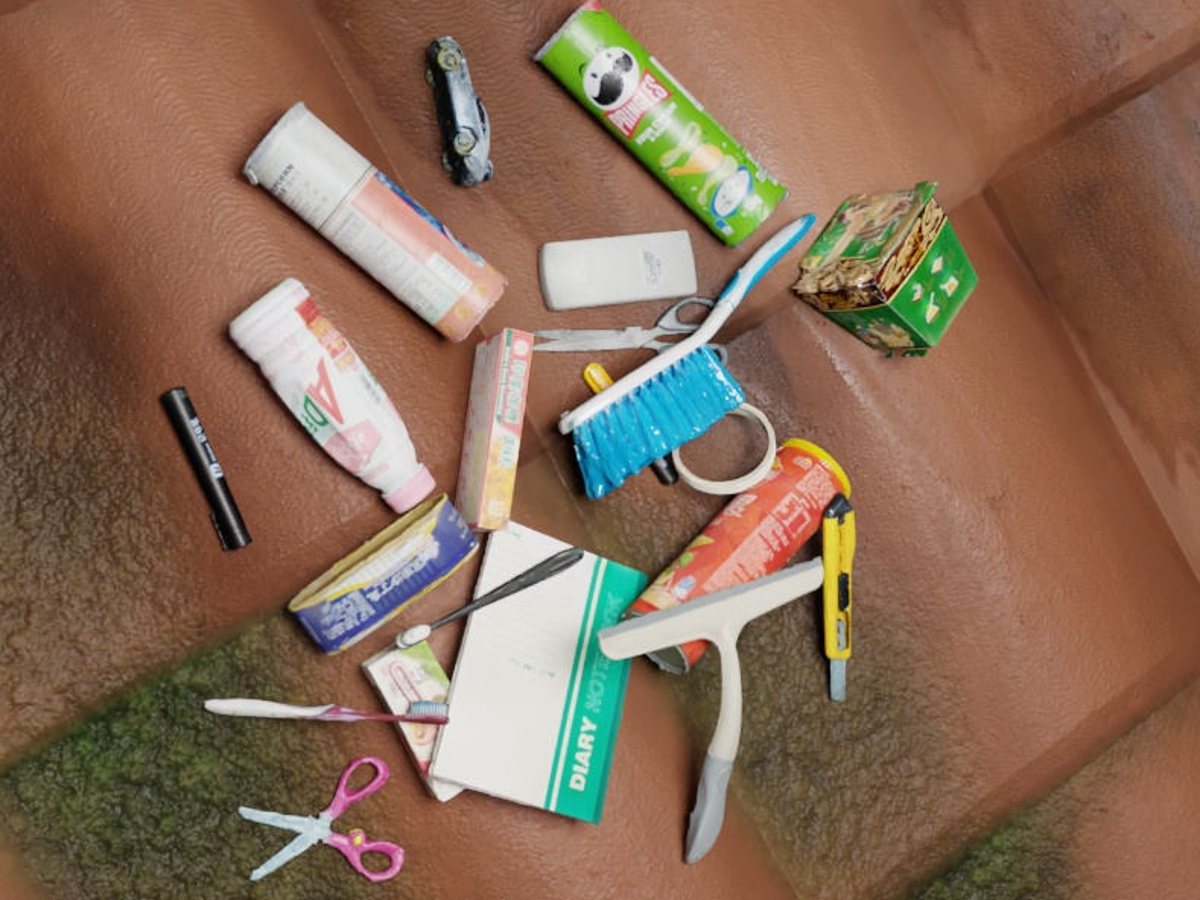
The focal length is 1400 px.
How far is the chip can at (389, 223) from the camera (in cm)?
109.3
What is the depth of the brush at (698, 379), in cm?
115.8
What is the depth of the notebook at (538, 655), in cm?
110.2
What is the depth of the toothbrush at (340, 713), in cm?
105.1
